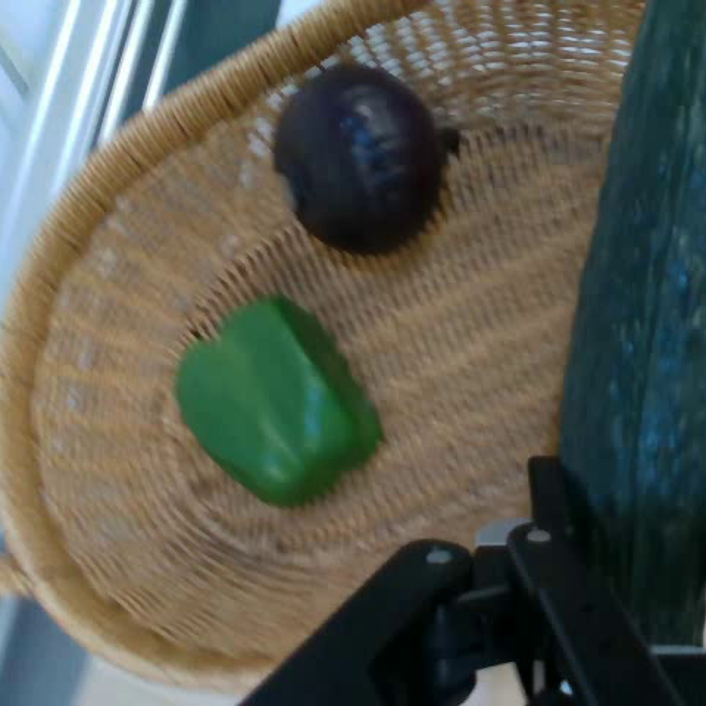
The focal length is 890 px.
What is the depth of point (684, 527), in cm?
16.2
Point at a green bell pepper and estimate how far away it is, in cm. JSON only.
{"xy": [277, 397], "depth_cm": 35.7}
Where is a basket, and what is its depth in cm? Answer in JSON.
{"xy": [116, 368], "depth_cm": 43.7}
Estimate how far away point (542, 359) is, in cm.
39.0
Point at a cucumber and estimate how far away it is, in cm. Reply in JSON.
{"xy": [675, 293], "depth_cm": 15.7}
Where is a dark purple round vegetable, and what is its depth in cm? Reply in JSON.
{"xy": [359, 153], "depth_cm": 35.5}
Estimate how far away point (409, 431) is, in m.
0.40
